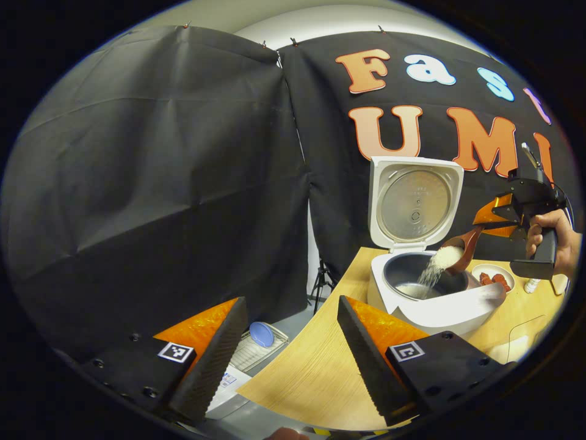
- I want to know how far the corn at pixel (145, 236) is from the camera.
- No corn visible
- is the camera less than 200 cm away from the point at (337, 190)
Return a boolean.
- True
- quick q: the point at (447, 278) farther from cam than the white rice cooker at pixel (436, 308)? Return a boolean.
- True
